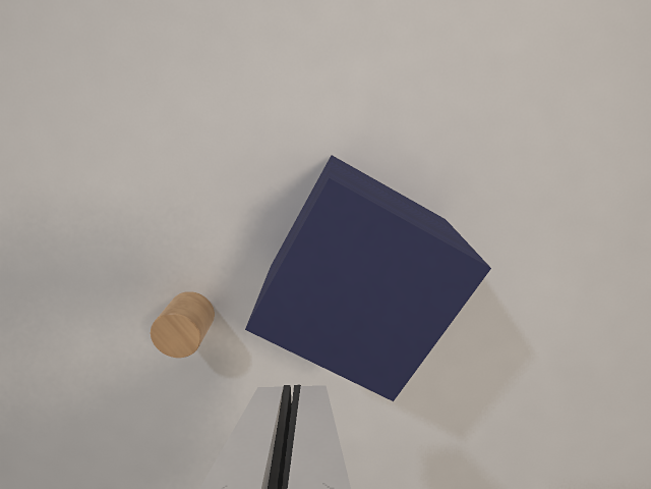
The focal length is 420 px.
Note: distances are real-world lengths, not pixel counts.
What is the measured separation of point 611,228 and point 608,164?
2.6 centimetres

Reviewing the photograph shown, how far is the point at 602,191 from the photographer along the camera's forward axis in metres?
0.160

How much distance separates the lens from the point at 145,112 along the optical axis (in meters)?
0.155

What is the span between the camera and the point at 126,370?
192 millimetres

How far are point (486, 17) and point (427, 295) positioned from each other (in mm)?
98

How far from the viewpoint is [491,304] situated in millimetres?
177

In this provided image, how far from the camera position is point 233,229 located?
16.9 centimetres

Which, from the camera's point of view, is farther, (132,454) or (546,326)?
(132,454)

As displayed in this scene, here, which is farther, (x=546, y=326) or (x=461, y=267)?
(x=546, y=326)

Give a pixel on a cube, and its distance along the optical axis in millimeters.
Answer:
(365, 281), 119 millimeters

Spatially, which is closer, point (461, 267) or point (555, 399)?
point (461, 267)

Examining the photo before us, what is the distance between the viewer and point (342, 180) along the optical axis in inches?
4.61

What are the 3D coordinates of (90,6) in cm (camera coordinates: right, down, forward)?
(-8.1, -8.2, 14.5)

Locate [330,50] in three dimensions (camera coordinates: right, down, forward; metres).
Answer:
(0.002, -0.068, 0.147)

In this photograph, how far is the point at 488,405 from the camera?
193 mm

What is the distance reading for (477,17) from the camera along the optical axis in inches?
5.62

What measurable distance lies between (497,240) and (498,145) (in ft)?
0.123

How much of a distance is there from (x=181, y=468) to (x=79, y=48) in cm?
19.1

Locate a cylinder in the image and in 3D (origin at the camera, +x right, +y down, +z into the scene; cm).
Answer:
[182, 325], at (-5.5, 3.1, 16.1)
